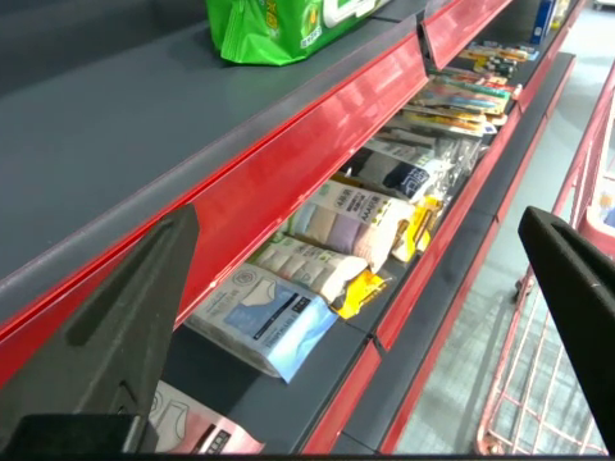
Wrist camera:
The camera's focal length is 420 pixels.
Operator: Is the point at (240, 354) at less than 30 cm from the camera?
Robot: no
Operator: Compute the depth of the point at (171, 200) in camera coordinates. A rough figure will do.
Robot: 18 cm
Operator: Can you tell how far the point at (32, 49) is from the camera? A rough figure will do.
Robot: 32 cm
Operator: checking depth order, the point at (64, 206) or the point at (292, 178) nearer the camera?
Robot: the point at (64, 206)
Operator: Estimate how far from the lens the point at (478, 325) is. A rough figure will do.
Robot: 122 cm
